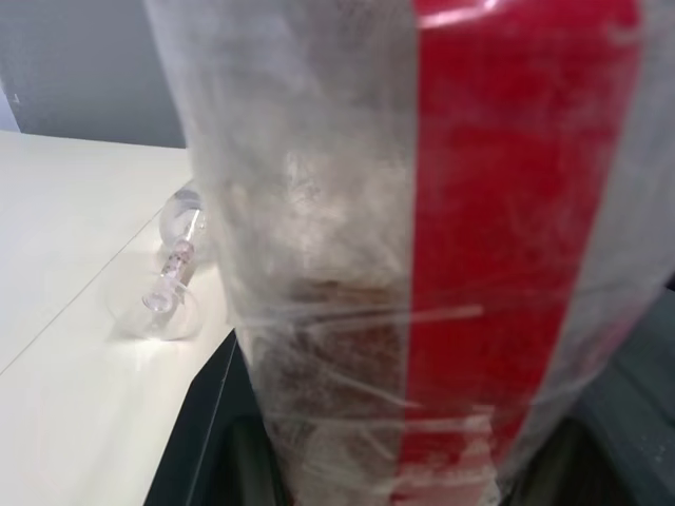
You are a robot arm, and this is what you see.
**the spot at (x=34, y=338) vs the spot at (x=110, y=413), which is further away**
Probably the spot at (x=34, y=338).

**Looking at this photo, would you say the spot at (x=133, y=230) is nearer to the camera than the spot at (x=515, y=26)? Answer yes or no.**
no

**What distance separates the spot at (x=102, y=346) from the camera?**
That's 0.295 m.

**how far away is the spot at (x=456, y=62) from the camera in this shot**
The depth is 0.098 m.

